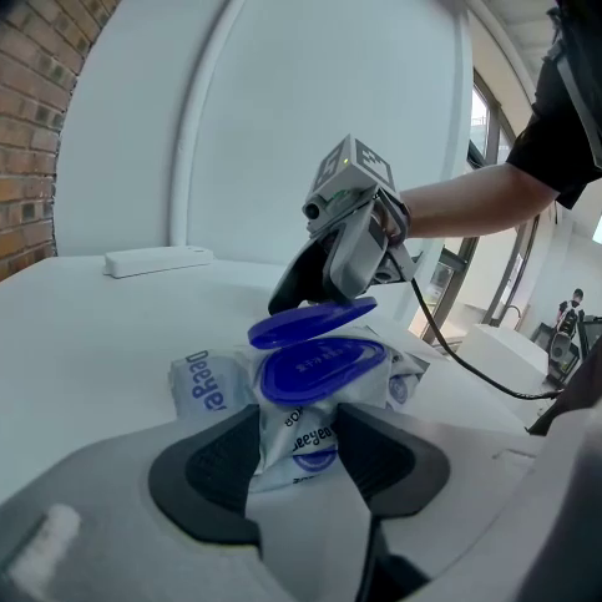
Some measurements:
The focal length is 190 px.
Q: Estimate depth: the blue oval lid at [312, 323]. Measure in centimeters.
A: Somewhere near 11.5 centimeters.
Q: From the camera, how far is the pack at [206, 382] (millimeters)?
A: Approximately 107 millimeters.
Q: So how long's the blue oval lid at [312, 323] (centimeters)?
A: My estimate is 8.8 centimeters.
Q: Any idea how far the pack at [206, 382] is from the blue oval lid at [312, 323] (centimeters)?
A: Best guess: 7.6 centimeters.
